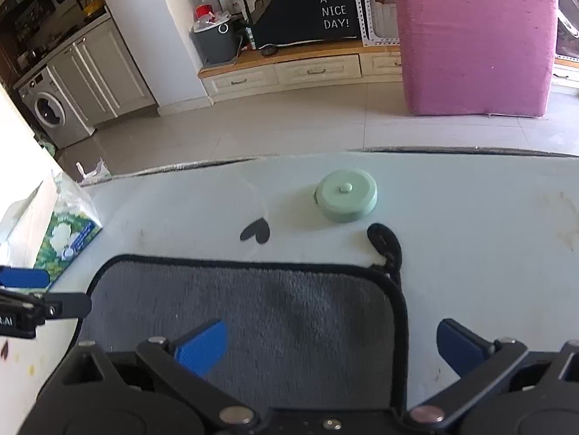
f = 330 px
Would you say the small round lid @ (345,195) is wider than 10 cm? Return a boolean.
False
What is the distance between the camera and the small round lid @ (345,195)? Measure in centimetres.
26.0 cm.
